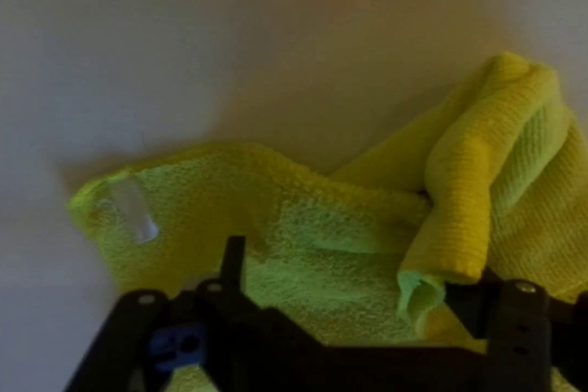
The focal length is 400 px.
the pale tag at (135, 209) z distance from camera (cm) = 23.0
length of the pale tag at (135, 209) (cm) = 3.9
